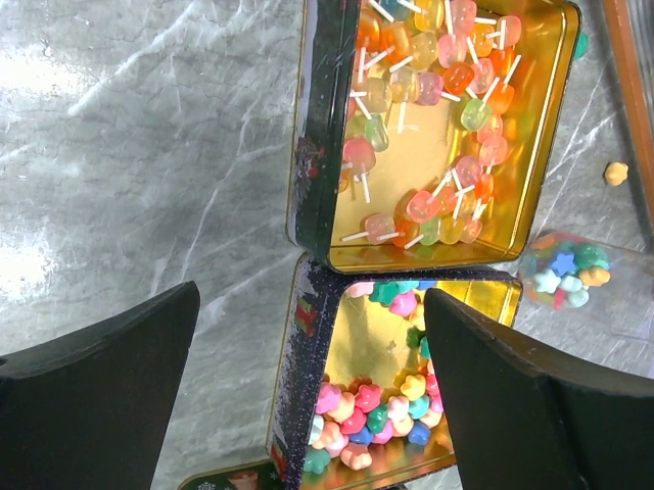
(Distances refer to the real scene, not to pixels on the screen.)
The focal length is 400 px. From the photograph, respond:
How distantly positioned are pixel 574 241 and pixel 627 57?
161mm

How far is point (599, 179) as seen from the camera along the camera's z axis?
41.0 centimetres

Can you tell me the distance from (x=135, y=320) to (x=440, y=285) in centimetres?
26.3

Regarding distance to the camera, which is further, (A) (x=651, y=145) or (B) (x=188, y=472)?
(A) (x=651, y=145)

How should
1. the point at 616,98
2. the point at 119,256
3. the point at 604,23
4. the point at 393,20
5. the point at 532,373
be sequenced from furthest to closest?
the point at 616,98, the point at 604,23, the point at 393,20, the point at 119,256, the point at 532,373

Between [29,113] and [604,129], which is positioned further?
[604,129]

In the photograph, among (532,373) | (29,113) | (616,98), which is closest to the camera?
(532,373)

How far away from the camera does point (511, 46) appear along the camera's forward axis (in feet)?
0.939

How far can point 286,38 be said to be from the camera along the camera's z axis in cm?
22.3

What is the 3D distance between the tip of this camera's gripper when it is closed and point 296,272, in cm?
11.9

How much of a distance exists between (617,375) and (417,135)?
0.233m

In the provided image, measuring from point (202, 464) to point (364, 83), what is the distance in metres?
0.279

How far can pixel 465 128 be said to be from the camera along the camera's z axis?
294 mm

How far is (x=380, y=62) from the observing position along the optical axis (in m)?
0.242

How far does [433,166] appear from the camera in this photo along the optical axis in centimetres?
29.7

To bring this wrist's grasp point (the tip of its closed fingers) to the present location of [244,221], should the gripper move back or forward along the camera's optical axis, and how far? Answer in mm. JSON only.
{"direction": "forward", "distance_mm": 94}

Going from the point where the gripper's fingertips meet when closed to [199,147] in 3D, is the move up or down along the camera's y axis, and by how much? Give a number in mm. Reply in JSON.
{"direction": "up", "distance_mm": 73}

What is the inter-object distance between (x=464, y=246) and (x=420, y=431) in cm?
17.1

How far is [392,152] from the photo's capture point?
0.276m

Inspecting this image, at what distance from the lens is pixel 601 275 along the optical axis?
33.0cm

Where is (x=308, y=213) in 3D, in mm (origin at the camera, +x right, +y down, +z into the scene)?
(-10, -19, 227)

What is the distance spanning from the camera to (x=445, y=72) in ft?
0.877

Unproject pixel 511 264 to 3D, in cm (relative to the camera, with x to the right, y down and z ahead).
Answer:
(17.7, 1.6, 37.9)

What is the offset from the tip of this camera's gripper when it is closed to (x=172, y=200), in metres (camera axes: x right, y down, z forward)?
(-0.079, -0.044, 0.071)

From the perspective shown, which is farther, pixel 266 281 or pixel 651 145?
pixel 651 145

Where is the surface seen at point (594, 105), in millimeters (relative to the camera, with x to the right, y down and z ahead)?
(252, -133, 371)

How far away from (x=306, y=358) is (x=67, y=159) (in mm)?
169
